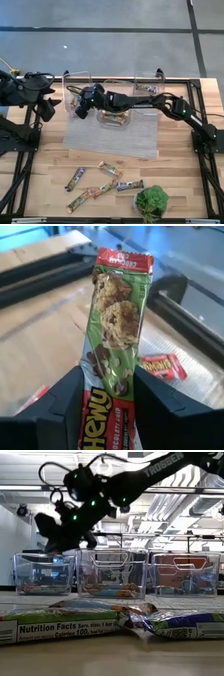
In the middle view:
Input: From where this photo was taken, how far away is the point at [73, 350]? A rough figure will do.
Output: Estimated at 26 centimetres.
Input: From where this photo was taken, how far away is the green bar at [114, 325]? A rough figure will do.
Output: Estimated at 11 centimetres.
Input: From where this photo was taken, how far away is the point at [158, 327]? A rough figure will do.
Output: Estimated at 30 centimetres.
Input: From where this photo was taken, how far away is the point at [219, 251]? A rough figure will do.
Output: Estimated at 230 centimetres.
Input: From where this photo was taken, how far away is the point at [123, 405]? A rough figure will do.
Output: Estimated at 9 centimetres.
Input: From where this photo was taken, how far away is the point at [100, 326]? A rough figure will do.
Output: Estimated at 11 centimetres.
